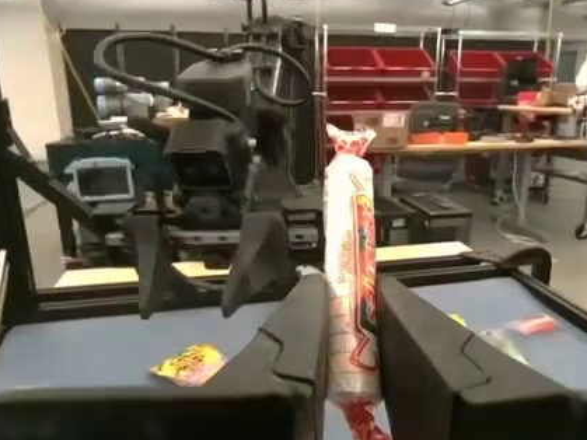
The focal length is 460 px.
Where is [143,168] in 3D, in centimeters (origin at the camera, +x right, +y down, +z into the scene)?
(-82.9, -28.5, 255.1)

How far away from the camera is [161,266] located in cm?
33.6

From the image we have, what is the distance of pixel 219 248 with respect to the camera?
36.0cm

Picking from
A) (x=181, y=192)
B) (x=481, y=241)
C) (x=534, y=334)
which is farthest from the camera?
(x=481, y=241)

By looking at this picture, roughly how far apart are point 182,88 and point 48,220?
3.79 meters

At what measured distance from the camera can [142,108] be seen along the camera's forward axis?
259.2cm

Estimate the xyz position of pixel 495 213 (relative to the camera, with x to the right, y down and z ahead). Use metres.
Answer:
(1.749, -0.055, 3.869)

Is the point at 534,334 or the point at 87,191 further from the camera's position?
the point at 87,191

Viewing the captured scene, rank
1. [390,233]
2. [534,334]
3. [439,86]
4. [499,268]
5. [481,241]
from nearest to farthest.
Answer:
[534,334], [499,268], [390,233], [481,241], [439,86]

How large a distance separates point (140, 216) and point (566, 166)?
4.66 metres

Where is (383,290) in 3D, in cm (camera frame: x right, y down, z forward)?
(1.9, 1.5, 9.7)

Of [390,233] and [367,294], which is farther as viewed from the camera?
[390,233]

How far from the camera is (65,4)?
4.47 meters

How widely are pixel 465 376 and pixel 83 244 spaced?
2940mm

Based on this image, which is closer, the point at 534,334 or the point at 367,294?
the point at 367,294

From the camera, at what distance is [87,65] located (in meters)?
4.25

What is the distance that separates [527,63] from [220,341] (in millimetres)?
4656

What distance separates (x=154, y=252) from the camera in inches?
12.88

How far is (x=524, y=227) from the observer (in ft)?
11.48

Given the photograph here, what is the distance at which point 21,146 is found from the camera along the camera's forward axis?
0.58 m

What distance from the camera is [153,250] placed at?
1.079 ft

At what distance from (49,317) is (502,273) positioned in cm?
67.3

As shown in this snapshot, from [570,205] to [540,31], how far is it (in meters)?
2.04
